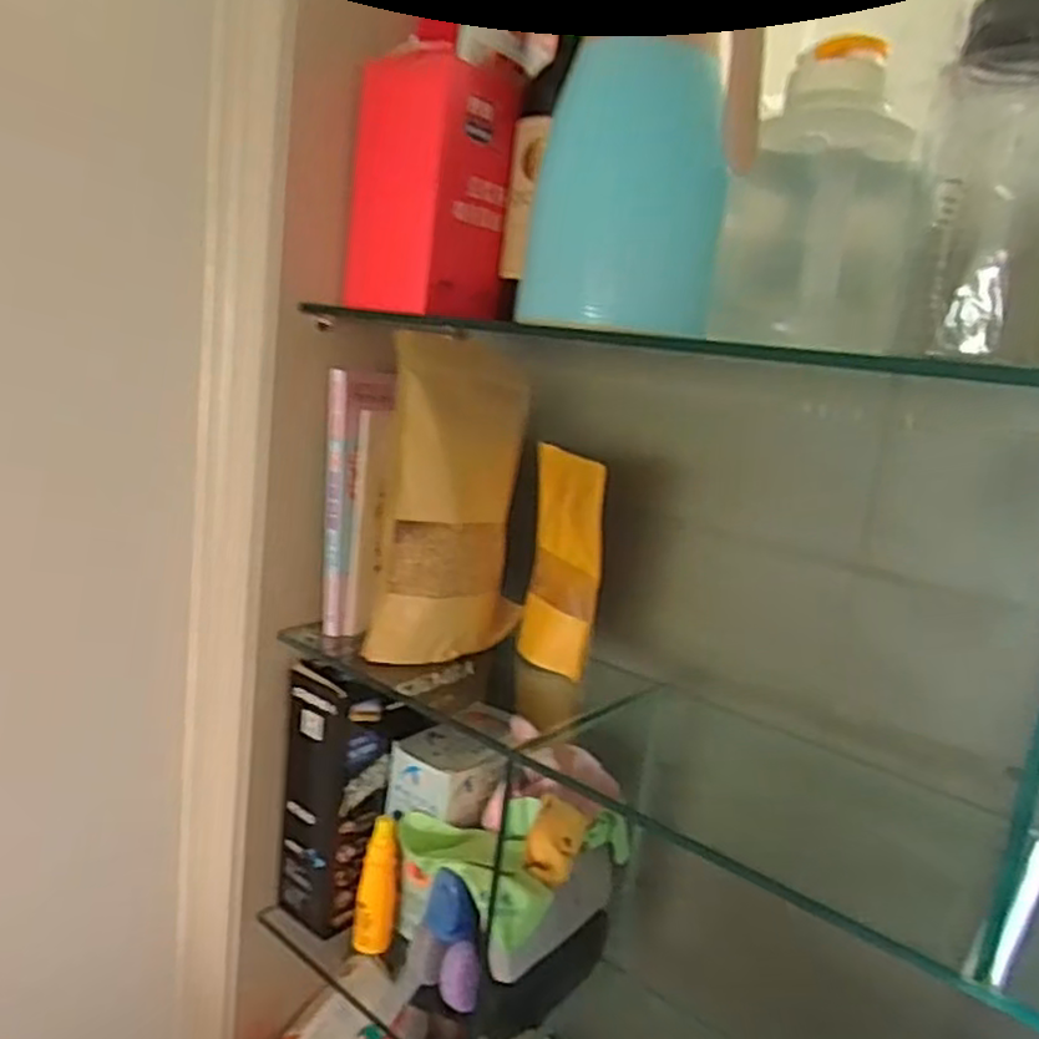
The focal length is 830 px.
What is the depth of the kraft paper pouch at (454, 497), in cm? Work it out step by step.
Edges: (471, 341), (437, 665)
Actual span ≈ 28.4 cm
Apparent span = √((471 − 437)² + (665 − 341)²) = 326 px
Depth = focal length × actual span ÷ apparent span = 830 × 28.4 ÷ 326 = 72.3 cm
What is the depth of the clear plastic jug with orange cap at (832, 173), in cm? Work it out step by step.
Edges: (856, 34), (804, 349)
Actual span ≈ 21.4 cm
Apparent span = √((856 − 804)² + (349 − 34)²) = 319 px
Depth = focal length × actual span ÷ apparent span = 830 × 21.4 ÷ 319 = 55.7 cm
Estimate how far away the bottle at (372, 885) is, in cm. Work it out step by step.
Edges: (385, 815), (370, 957)
Actual span ≈ 12.8 cm
Apparent span = √((385 − 370)² + (957 − 815)²) = 143 px
Depth = focal length × actual span ÷ apparent span = 830 × 12.8 ÷ 143 = 74.3 cm
